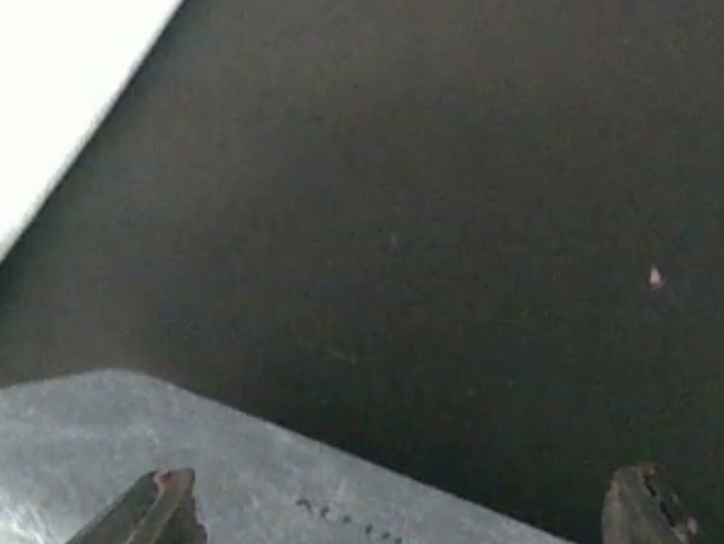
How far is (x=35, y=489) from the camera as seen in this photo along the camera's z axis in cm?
11.1

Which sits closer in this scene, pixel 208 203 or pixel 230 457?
pixel 230 457

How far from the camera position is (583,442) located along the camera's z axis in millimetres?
174

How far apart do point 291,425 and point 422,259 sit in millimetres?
41

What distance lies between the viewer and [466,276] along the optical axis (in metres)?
0.180

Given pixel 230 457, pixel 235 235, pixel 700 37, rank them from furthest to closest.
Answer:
pixel 235 235
pixel 700 37
pixel 230 457

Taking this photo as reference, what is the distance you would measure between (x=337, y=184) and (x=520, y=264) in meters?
0.039

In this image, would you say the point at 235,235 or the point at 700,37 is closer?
the point at 700,37

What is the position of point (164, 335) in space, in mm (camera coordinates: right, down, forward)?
(-40, 13, 195)

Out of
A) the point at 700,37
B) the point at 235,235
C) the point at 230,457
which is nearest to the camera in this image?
the point at 230,457

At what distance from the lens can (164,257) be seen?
196 millimetres

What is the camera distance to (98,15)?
198 mm

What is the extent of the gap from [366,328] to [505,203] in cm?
3.5

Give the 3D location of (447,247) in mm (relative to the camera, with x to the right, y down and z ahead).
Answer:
(16, -5, 181)

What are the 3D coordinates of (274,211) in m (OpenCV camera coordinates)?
(-0.017, -0.012, 0.191)

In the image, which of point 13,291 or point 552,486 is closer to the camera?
point 552,486

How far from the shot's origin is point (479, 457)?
0.178 m

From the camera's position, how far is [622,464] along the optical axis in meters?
0.172

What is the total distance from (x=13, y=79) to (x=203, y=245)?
2.24 inches

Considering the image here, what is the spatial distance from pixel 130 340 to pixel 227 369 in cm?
2.2

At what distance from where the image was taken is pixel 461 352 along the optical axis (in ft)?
0.590

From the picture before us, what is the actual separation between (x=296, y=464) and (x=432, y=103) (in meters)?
0.073

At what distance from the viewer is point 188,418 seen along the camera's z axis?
0.165 meters
